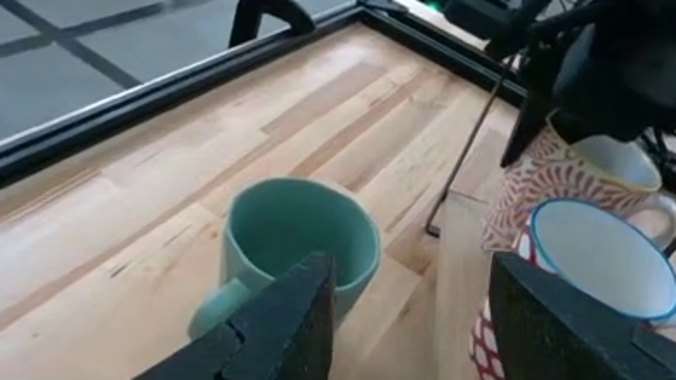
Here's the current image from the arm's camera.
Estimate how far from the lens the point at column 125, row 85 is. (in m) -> The point at column 125, row 85 sits about 2.029 m away.
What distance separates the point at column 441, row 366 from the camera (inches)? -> Roughly 13.3 in from the viewpoint.
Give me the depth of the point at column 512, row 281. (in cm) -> Somewhere near 9.2 cm.
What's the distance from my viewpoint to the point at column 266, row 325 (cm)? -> Estimated at 7.4 cm.
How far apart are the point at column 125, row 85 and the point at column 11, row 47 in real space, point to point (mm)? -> 416 mm
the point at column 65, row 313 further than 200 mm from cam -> Yes
